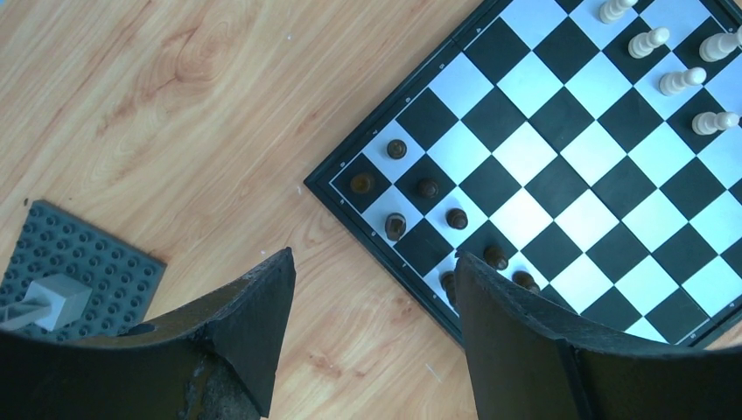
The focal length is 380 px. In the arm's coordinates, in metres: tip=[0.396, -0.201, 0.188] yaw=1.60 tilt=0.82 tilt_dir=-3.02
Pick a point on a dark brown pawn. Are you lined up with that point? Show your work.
Dark brown pawn: at (395, 227)
Spot straight below the gripper: (392, 223)
Error right in the image ≈ 0.003 m
Error up in the image ≈ -0.003 m
Image right, in the arm's axes = (cos(yaw), sin(yaw)) = (cos(1.60), sin(1.60)) = (-0.029, 1.000)
Image up, in the arm's axes = (-sin(yaw), cos(yaw)) = (-1.000, -0.029)
Move = error right × image right + error up × image up = 0.003 × (-0.029, 1.000) + (-0.003) × (-1.000, -0.029) = (0.003, 0.003) m
Goal = tip + move = (0.396, -0.201) + (0.003, 0.003) = (0.399, -0.198) m
Length of the move = √(0.003² + 0.003²) = 0.004 m
Lined up (within 0.02 m)? 0.004 < 0.02, so yes
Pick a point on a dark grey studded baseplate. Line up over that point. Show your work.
Dark grey studded baseplate: at (63, 245)
Spot straight below the gripper: (392, 223)
Error right in the image ≈ -0.293 m
Error up in the image ≈ -0.028 m
Image right, in the arm's axes = (cos(yaw), sin(yaw)) = (cos(1.60), sin(1.60)) = (-0.029, 1.000)
Image up, in the arm's axes = (-sin(yaw), cos(yaw)) = (-1.000, -0.029)
Move = error right × image right + error up × image up = -0.293 × (-0.029, 1.000) + (-0.028) × (-1.000, -0.029) = (0.036, -0.292) m
Goal = tip + move = (0.396, -0.201) + (0.036, -0.292) = (0.432, -0.493) m
Length of the move = √(0.036² + (-0.292)²) = 0.294 m
Lined up to begin with (within 0.02 m)? 0.294 ≥ 0.02, so no
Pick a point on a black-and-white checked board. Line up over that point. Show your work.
Black-and-white checked board: at (534, 120)
Spot straight below the gripper: (392, 223)
Error right in the image ≈ 0.106 m
Error up in the image ≈ 0.079 m
Image right, in the arm's axes = (cos(yaw), sin(yaw)) = (cos(1.60), sin(1.60)) = (-0.029, 1.000)
Image up, in the arm's axes = (-sin(yaw), cos(yaw)) = (-1.000, -0.029)
Move = error right × image right + error up × image up = 0.106 × (-0.029, 1.000) + 0.079 × (-1.000, -0.029) = (-0.082, 0.104) m
Goal = tip + move = (0.396, -0.201) + (-0.082, 0.104) = (0.314, -0.097) m
Length of the move = √((-0.082)² + 0.104²) = 0.132 m
Lined up to begin with (within 0.02 m)? 0.132 ≥ 0.02, so no
